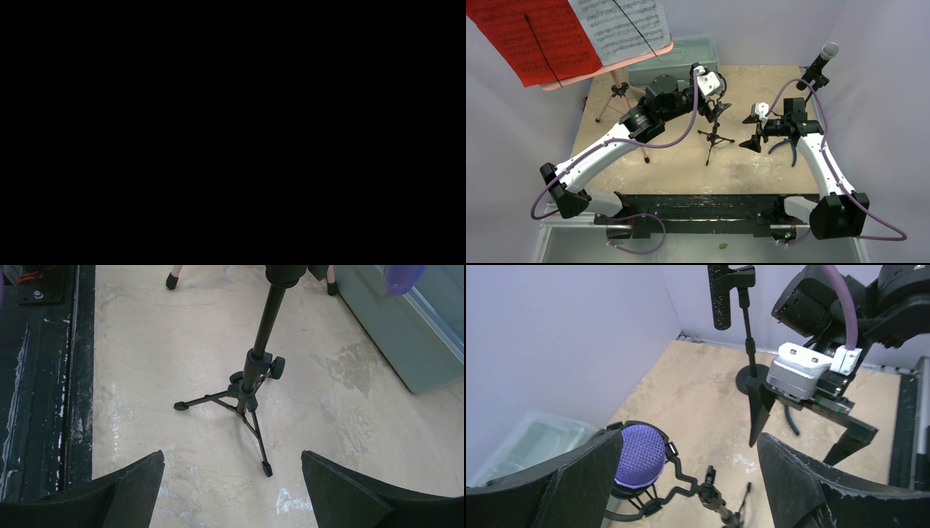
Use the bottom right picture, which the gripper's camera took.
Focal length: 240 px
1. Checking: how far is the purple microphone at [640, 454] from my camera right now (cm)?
Approx. 18.3 cm
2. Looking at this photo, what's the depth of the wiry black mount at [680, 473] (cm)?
Approx. 24.8 cm
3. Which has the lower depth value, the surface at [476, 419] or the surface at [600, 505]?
The surface at [600, 505]
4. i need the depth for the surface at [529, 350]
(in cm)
Approx. 51.1 cm
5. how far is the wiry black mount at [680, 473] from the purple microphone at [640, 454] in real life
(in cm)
Approx. 7.9 cm
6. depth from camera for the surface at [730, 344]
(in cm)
Approx. 83.7 cm
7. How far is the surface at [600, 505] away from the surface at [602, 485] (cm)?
Approx. 0.9 cm
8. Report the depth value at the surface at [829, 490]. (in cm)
Approx. 6.7 cm
